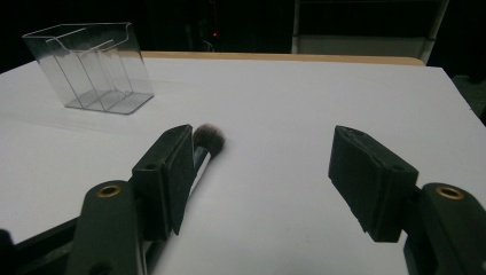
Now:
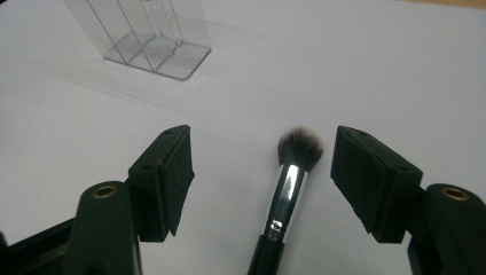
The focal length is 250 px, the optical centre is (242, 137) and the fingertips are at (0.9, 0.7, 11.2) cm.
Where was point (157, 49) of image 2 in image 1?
[111, 98]
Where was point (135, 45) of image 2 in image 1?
[94, 96]
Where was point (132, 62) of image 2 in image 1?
[89, 107]
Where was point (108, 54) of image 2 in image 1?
[69, 104]
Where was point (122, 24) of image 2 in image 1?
[86, 85]
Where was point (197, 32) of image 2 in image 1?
[144, 87]
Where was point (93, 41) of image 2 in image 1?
[59, 96]
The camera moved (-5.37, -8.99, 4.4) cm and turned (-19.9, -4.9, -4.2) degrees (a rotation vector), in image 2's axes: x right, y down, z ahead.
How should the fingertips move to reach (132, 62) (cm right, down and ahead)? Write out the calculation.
In image 1: (89, 107)
Lens distortion: small
Without the rotation = (89, 107) rotated by (19.9, 4.9, 4.2) degrees = (108, 3)
Parallax in y = 3 − 62 = -59 px
Pixels from centre = 3 − 137 = -134 px
Depth = (focal length × move down − pixels from centre × move ahead) / parallax = (250 × (-8.99) − (-134) × 4.4) / (-59) = (-2247.5 − (-589.6)) / (-59) = -1657.9 / (-59) = 28.1 cm
Right of the camera ≈ -12.5 cm
Down from the camera ≈ -8.5 cm
From the fingertips = (right, down, depth) − fingertips = (-12.5, -8.5, 28.1) − (0.9, 0.7, 11.2) = (-13.4, -9.2, 16.9) cm
Between the fingers? no
